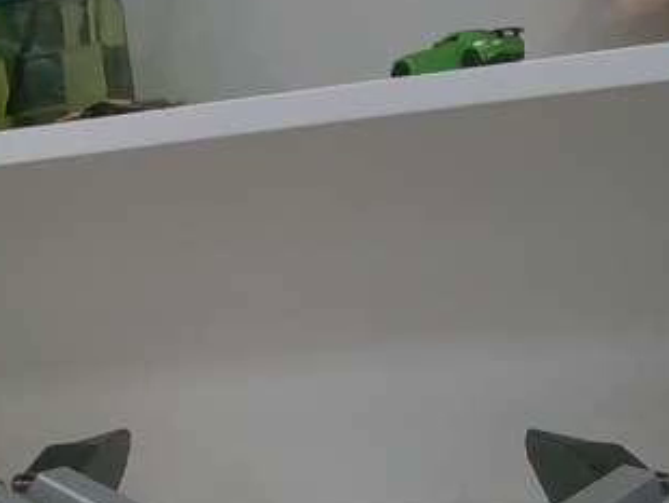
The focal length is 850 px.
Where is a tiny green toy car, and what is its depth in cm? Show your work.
Location: (460, 50)
Opposite edges: (396, 60), (524, 41)
Size in the image = sqrt((524 - 396)**2 + (60 - 41)**2) = 129 px
Actual size ~ 7.6 cm
Distance from the camera = focal length * actual size / size in the image = 850 * 7.6 / 129 = 50.1 cm
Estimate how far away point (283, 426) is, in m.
0.71
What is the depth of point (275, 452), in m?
0.72
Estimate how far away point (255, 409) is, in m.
0.71
